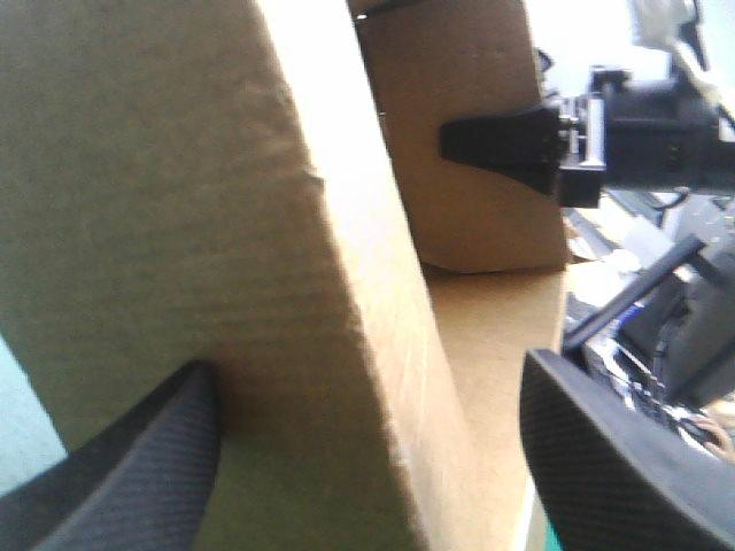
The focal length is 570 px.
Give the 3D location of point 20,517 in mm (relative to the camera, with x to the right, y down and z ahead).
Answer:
(-40, 32, 67)

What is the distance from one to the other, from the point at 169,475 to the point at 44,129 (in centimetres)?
6.9

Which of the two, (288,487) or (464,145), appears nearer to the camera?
(288,487)

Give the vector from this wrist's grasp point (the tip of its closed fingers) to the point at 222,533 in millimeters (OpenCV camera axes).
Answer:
(-34, 35, 14)

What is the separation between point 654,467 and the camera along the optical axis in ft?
0.242

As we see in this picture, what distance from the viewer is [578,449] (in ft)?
0.302

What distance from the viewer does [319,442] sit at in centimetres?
11.4

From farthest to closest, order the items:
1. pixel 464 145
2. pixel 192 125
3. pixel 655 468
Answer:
pixel 464 145
pixel 192 125
pixel 655 468

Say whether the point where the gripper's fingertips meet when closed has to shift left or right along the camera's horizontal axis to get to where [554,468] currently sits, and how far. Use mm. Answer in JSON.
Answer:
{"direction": "right", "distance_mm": 33}

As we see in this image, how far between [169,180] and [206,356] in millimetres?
37

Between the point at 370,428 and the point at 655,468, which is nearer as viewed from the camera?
the point at 655,468

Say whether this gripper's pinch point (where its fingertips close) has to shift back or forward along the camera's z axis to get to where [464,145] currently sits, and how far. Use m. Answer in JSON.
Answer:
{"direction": "forward", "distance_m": 0.196}

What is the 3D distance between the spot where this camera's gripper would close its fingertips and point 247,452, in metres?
0.029

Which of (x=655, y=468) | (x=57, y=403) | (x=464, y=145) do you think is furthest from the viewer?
(x=464, y=145)

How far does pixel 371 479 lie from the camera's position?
0.371ft

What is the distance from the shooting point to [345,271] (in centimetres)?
10.1

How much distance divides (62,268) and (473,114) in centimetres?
24.0

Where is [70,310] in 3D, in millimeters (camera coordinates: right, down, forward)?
(-63, 14, 124)

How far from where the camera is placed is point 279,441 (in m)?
0.118

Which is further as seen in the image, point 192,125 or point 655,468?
point 192,125

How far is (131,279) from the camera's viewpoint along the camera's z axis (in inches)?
4.56

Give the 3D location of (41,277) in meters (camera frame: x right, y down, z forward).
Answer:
(-0.069, 0.006, 0.124)

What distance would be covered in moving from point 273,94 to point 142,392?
0.243 ft

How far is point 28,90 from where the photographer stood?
0.353 ft

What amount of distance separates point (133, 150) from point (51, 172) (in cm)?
2.1

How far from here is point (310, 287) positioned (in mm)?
103
